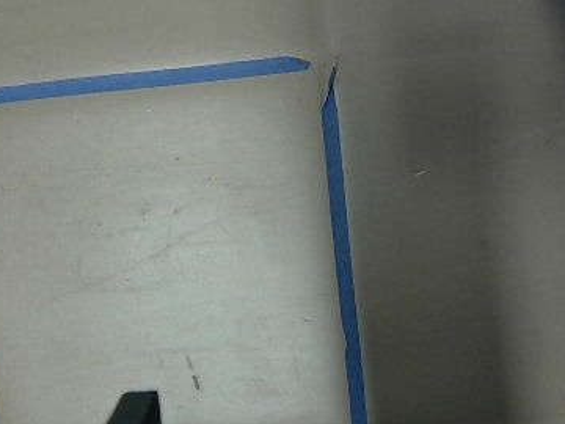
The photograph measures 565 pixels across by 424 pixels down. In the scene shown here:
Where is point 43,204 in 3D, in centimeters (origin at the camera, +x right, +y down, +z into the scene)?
(-15.0, -0.5, 46.1)

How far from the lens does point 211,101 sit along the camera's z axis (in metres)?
0.443

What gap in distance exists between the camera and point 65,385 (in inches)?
18.87

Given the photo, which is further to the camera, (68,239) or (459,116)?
(68,239)

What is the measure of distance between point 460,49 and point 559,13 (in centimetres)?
6.1

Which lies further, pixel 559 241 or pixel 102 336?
pixel 102 336

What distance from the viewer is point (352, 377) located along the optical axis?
464 millimetres

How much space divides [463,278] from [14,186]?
286 millimetres

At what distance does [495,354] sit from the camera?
45.5 cm

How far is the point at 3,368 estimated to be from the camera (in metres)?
0.481

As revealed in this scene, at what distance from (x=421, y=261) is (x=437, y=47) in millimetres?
131

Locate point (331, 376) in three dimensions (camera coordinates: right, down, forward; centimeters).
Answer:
(3.2, 10.4, 46.5)

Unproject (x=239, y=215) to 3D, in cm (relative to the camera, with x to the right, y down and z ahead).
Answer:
(-2.7, 0.2, 45.3)

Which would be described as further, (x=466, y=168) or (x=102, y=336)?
(x=102, y=336)

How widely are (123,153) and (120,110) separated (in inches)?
1.03

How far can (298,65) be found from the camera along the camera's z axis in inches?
17.14

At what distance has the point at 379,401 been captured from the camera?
46.5 centimetres

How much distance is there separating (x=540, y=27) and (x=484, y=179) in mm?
96

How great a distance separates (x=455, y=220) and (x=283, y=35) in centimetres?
15.4

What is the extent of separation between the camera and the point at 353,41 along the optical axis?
0.431 m

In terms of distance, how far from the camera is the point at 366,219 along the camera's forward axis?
447mm
